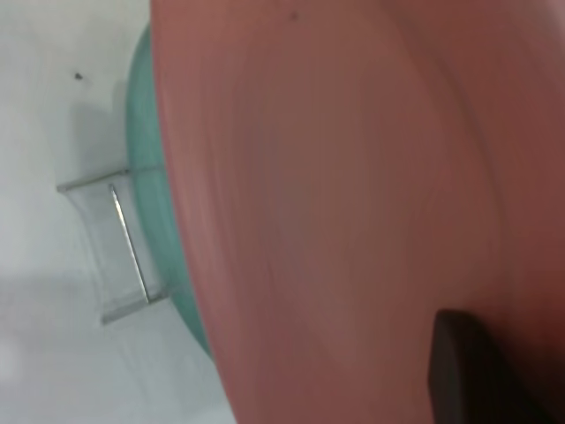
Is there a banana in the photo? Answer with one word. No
How far off is the rack at (129, 239) from whoever took this picture (cm)? A rough figure will do. 35
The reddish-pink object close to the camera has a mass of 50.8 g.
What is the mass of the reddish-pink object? 50.8 g
Work out whether point (138, 276) or point (472, 329) is the more distant one. point (138, 276)
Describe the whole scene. A reddish-pink, dish-like object fills much of the view, with a teal rounded object partly hidden behind it. Thin metal wires, like part of a rack, stick out on the left over a pale surface. A dark gripper part shows at the bottom right.
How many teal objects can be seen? There is one teal object.
how far is the rack at (129, 239) from point (27, 94) in real life
Answer in cm. A rough figure will do. 11
